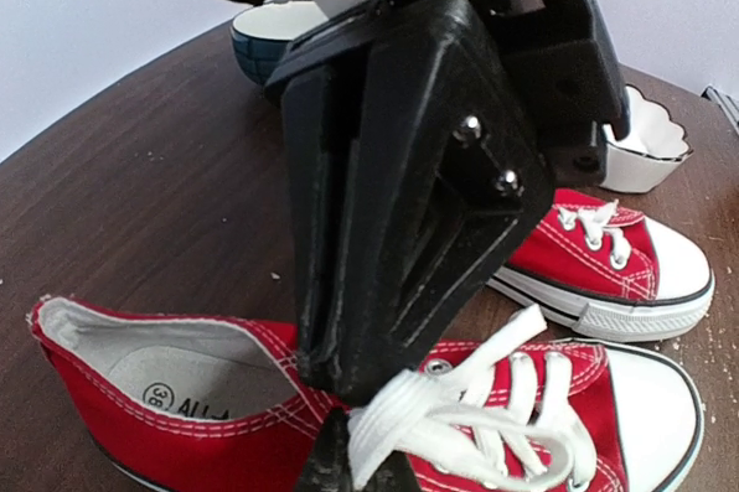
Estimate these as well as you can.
If you start at the bowl at (261, 39) and move toward the shoe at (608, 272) in the picture, do you go down or up? Answer in JSON.
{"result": "down"}
The shoe is where the bowl at (261, 39) has to end up. Which way does it move, left or right? Answer in JSON.
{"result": "right"}
Along the horizontal axis, is the gripper to the left of the insole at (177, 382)? Answer in JSON.
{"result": false}
If the goal is alignment with the white rubber toe cap at (657, 402), is the correct sideways move for the gripper right or left? Answer in JSON.
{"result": "right"}
Does the white rubber toe cap at (657, 402) have to move farther from or closer to the camera to get to the bowl at (261, 39)? Answer in JSON.
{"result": "farther"}
Which vertical direction in the frame gets the white rubber toe cap at (657, 402) over to the shoe? Answer in JSON.
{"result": "up"}
Would getting the insole to the bowl at (261, 39) involve moving it closer to the camera or farther from the camera? Answer in JSON.
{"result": "farther"}
Picture-wise, does getting the insole to the bowl at (261, 39) require moving it down or up? Answer in JSON.
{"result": "up"}
